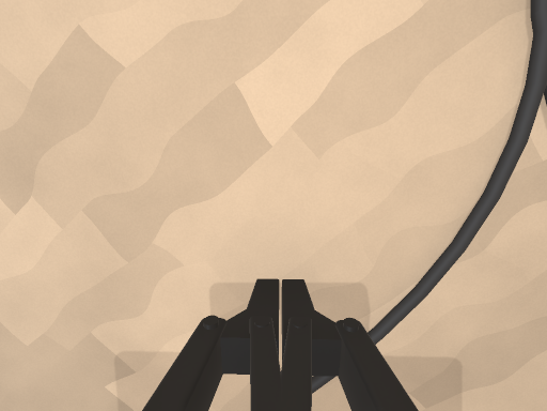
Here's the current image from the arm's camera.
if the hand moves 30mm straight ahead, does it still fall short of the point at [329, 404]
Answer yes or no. no
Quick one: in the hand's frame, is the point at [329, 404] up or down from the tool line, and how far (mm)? down 70
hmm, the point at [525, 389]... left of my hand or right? right
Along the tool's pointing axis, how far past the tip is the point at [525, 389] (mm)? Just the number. 11
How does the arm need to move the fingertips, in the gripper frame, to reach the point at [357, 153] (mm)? right 29, then up 55, then forward 10
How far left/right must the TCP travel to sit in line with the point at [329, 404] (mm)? right 25
